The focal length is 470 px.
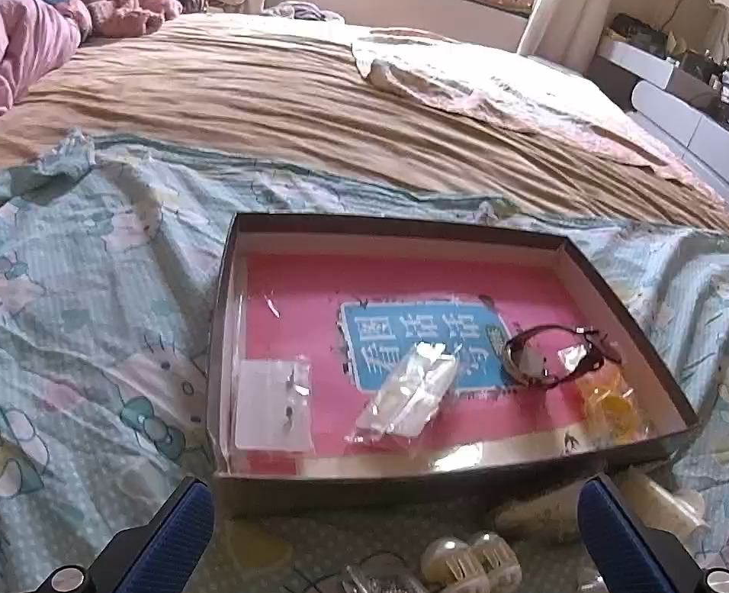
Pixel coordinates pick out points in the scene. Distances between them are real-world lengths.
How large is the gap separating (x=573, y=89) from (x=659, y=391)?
1.33 meters

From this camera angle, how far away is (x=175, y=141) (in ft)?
1.77

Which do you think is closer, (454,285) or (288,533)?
(288,533)

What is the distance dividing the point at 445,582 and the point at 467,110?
77.3 centimetres

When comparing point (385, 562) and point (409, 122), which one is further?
point (409, 122)

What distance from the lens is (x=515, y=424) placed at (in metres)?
0.27

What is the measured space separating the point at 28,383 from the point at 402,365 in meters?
0.24

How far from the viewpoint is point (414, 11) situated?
2.42 meters

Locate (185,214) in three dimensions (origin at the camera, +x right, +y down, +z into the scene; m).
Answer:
(-0.160, -0.076, 0.397)

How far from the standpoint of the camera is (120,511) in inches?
7.41

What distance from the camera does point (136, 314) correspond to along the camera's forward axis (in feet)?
0.98

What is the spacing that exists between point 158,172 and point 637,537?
51.2cm

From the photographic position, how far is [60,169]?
43.1 cm

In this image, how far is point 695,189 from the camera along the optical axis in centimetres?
80.3

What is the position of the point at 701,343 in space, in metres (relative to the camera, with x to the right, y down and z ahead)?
(0.328, 0.036, 0.372)

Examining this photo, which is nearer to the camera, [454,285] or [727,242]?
[454,285]

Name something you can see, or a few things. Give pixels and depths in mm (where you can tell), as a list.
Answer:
- brown bracelet (535, 360)
- tan sheet (356, 101): 738 mm
- pink floor (534, 298): 387 mm

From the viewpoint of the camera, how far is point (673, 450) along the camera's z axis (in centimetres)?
26.0
